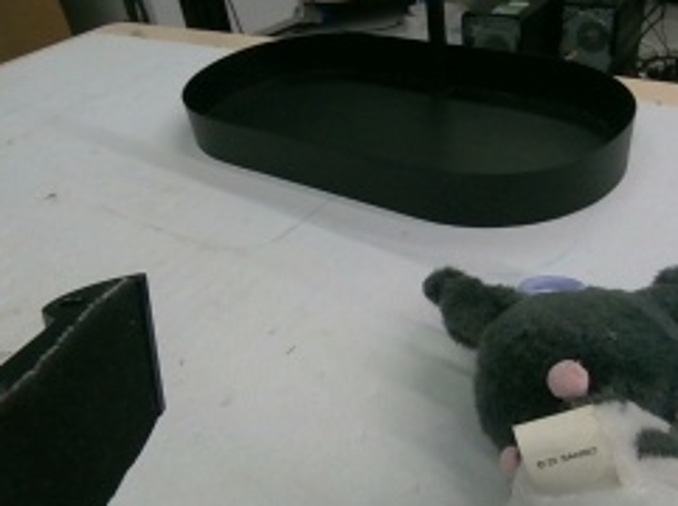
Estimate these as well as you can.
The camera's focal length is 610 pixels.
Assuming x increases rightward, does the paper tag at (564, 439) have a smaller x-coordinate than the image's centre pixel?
no
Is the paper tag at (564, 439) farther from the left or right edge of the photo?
left
